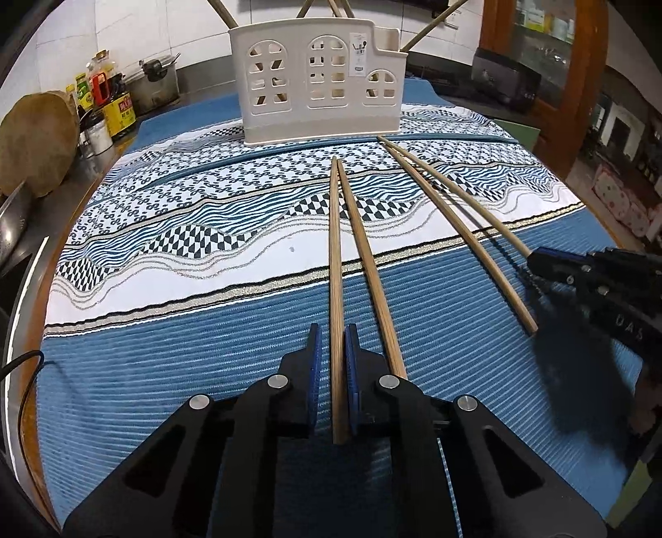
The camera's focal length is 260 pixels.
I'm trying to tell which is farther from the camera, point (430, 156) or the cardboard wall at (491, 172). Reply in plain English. There isn't a cardboard wall in this view.
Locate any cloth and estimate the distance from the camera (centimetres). (166, 373), 11.1 centimeters
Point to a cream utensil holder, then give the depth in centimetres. (319, 83), 21.5 centimeters
